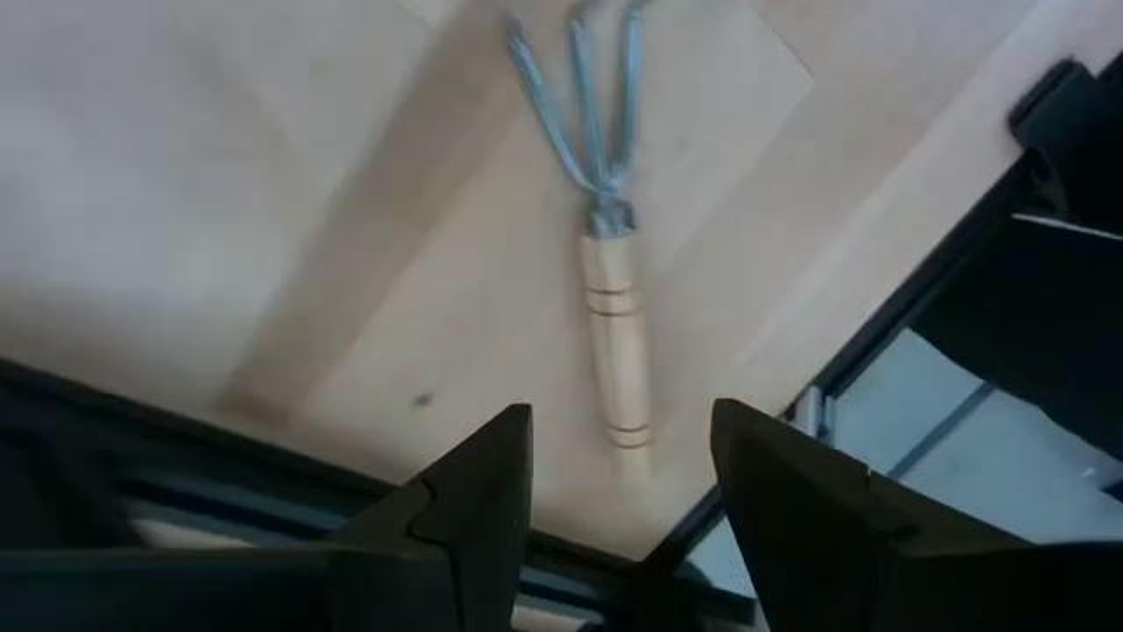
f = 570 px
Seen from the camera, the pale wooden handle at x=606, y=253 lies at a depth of 0.179m.
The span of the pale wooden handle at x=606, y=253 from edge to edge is 0.018m.
